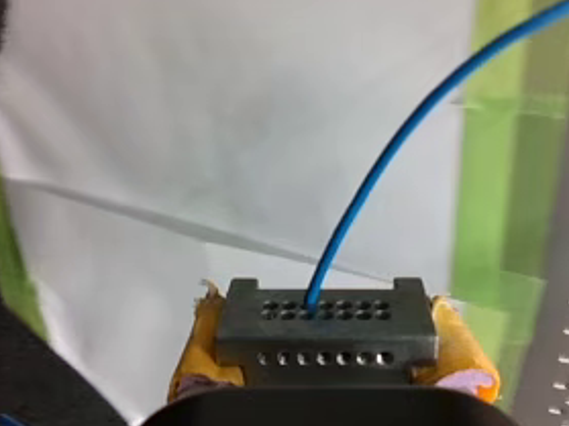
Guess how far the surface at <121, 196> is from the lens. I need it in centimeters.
48.0 cm
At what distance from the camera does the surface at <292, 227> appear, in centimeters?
41.0 cm
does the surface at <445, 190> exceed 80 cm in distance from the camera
no
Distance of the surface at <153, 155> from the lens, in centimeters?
44.3 cm
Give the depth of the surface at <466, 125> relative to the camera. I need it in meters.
0.325 m
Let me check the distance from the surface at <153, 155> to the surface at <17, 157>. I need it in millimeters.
135 mm
